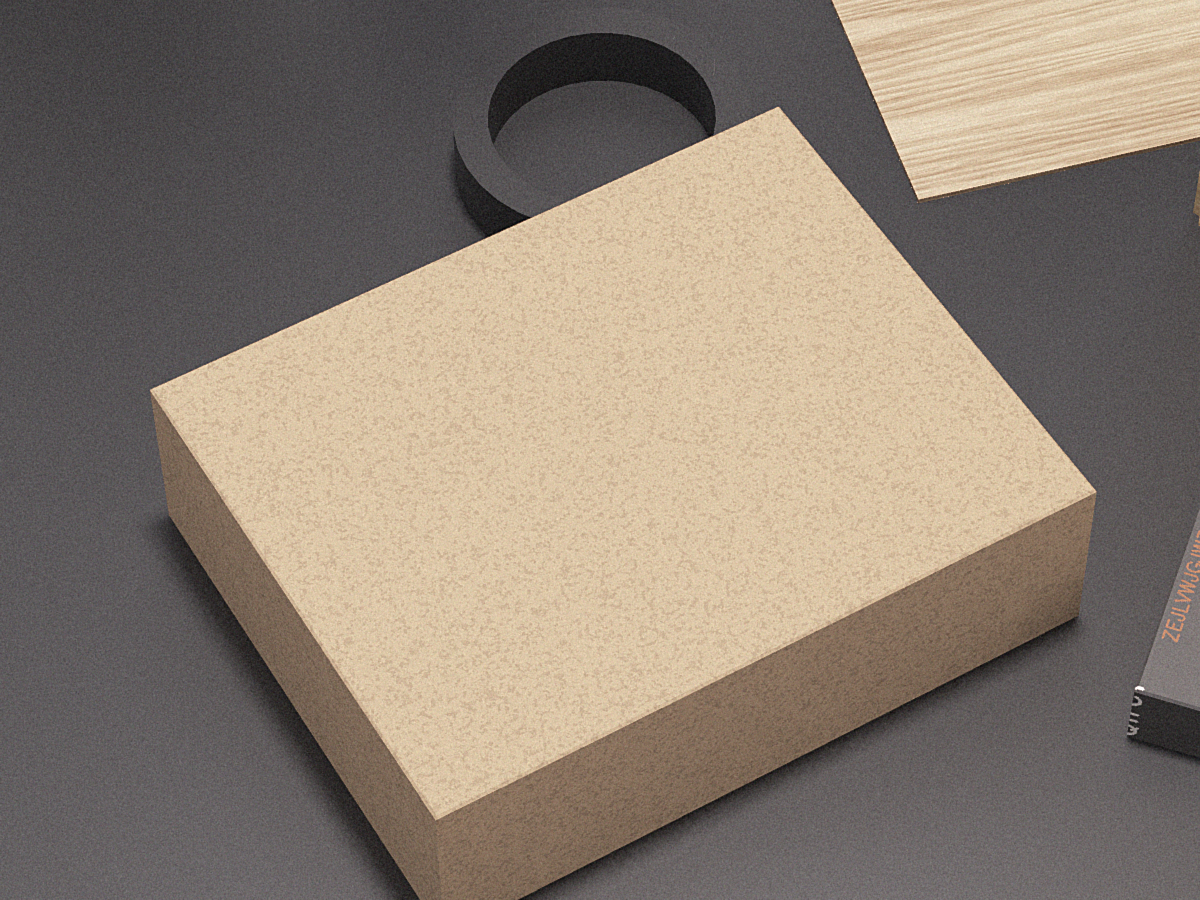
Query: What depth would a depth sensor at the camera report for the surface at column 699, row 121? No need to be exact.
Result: About 1.4 m.
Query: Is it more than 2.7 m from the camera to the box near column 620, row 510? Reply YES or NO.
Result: NO.
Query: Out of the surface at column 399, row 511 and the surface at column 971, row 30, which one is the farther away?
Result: The surface at column 971, row 30.
